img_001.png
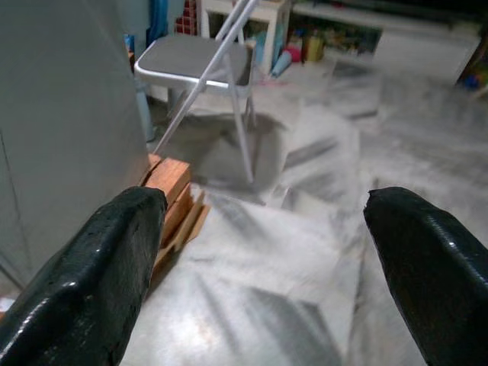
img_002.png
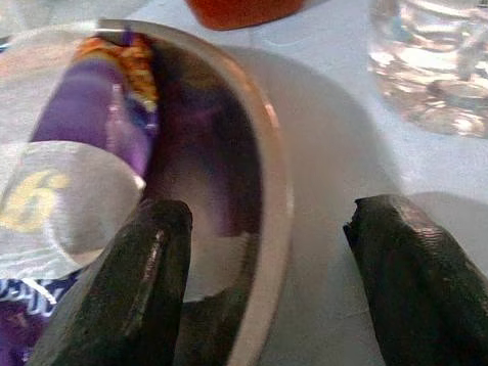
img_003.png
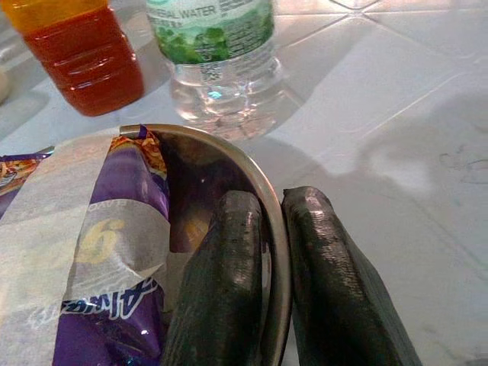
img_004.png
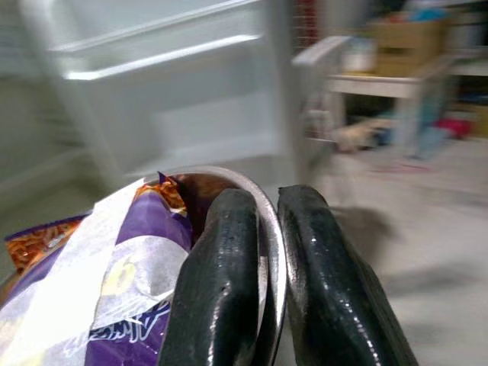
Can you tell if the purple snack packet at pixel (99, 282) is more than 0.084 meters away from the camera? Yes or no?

yes

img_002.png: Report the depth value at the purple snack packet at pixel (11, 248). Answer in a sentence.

Looking through the camera, the purple snack packet at pixel (11, 248) is about 0.088 meters away.

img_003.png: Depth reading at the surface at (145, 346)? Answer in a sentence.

The camera is separated from the surface at (145, 346) by 0.088 meters.

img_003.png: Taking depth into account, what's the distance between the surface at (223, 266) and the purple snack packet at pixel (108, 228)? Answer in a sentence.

In the real scene, the surface at (223, 266) and the purple snack packet at pixel (108, 228) are separated by 0.060 meters, point to point.

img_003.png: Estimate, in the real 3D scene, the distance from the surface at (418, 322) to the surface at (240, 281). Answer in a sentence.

The distance from the surface at (418, 322) to the surface at (240, 281) is 0.075 meters.

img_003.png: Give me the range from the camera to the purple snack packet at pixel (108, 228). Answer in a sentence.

The camera sees the purple snack packet at pixel (108, 228) at a depth of 0.105 meters.

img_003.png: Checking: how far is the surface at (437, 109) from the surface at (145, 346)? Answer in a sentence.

Measured in 3D, the distance from the surface at (437, 109) to the surface at (145, 346) is 0.181 meters.

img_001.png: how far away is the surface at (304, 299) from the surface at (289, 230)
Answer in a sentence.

The 3D distance between the surface at (289, 230) and the surface at (304, 299) comes to 0.234 meters.

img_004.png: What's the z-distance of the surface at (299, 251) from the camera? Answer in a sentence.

Along the camera's viewing axis, the surface at (299, 251) is 0.068 meters out.

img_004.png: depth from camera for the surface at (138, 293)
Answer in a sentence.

The distance between the lens and the surface at (138, 293) is 0.096 meters.

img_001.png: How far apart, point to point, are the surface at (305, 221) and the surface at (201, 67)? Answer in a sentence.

The segment joining the surface at (305, 221) and the surface at (201, 67) has a length of 0.612 meters.

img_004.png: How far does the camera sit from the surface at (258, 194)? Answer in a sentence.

Measured from the camera, the surface at (258, 194) is 0.114 meters away.

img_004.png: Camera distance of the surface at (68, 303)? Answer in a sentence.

Along the camera's viewing axis, the surface at (68, 303) is 0.103 meters out.

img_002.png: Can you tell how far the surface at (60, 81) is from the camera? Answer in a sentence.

Relative to the camera, the surface at (60, 81) sits at a depth of 0.124 meters.

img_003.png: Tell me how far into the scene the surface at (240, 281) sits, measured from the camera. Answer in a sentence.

The range from the camera to the surface at (240, 281) is 0.061 meters.

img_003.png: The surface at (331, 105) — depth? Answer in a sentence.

The distance from the camera to the surface at (331, 105) is 0.188 meters.

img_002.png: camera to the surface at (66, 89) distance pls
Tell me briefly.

The surface at (66, 89) sits 0.119 meters from the camera.

